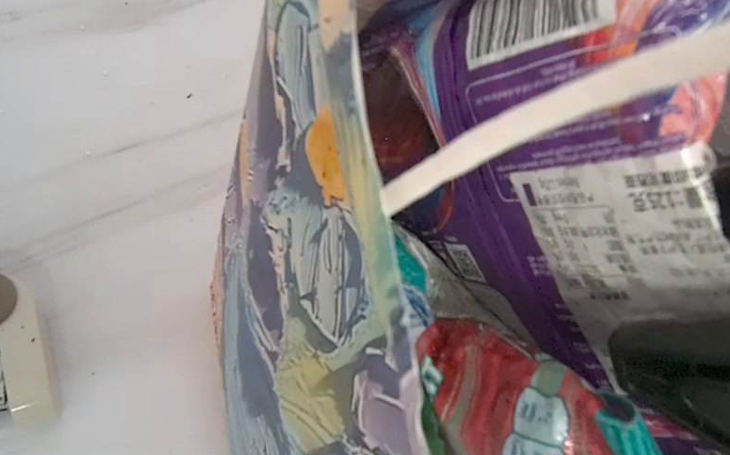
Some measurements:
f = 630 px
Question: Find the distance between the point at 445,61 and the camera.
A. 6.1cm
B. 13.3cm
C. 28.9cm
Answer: B

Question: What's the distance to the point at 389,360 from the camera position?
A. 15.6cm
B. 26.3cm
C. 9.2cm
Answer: C

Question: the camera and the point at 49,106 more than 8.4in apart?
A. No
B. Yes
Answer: B

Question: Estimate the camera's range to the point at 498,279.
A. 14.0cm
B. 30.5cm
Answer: A

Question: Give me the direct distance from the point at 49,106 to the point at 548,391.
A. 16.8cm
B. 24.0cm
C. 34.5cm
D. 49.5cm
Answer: C

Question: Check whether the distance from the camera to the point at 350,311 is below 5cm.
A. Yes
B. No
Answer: B

